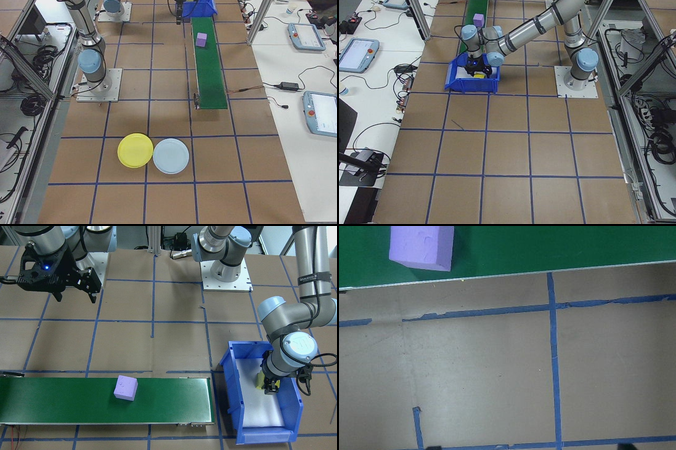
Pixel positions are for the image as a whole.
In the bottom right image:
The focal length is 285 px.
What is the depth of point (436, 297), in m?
0.472
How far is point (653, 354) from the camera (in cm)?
47.2
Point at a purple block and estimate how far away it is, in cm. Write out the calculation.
Pixel: (421, 238)
Edge pixels: (390, 236), (453, 241)
Size in the image = sqrt((453 - 390)**2 + (241 - 236)**2) = 63 px
True size ~ 7.6 cm
Distance = focal length * true size / size in the image = 285 * 7.6 / 63 = 34.4 cm
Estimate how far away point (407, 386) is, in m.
0.499
